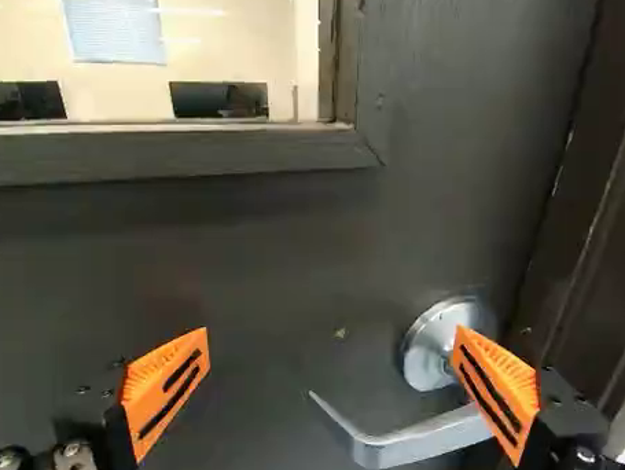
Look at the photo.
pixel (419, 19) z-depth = 16.4 cm
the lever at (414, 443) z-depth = 17.3 cm
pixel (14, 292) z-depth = 15.1 cm
